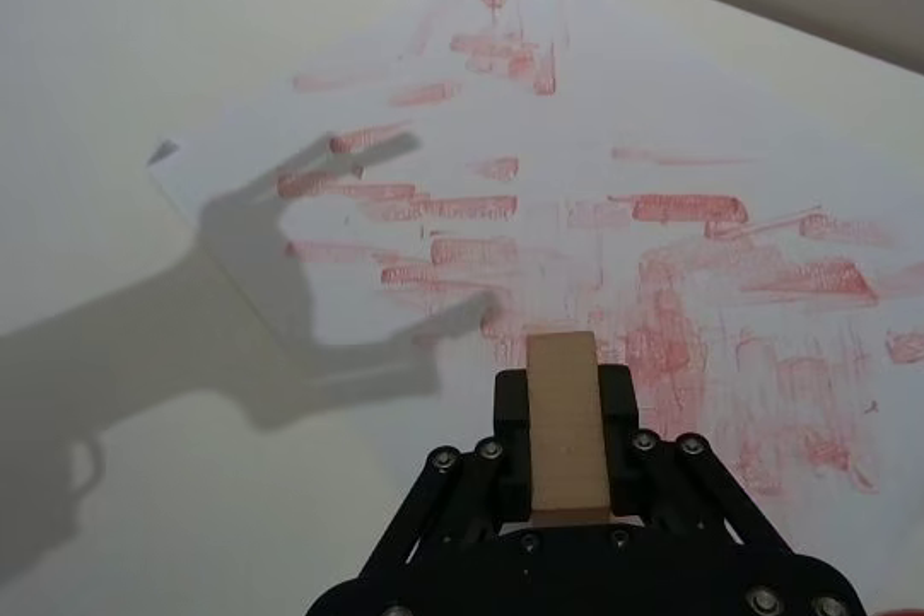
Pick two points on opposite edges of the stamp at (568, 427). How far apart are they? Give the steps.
True size ≈ 1.6 cm
Edges: (530, 429), (603, 426)
Size in the image = √((603 - 530)² + (429 - 426)²) = 73 px
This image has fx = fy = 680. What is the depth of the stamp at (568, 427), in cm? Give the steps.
Depth = focal length × true size / size in the image = 680 × 1.6 / 73 = 14.9 cm
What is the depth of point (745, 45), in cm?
30.6
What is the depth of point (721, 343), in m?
0.219
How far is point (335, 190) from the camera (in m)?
0.264
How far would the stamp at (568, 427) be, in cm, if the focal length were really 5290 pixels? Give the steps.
Depth = focal length × true size / size in the image = 5290 × 1.6 / 73 = 115.9 cm
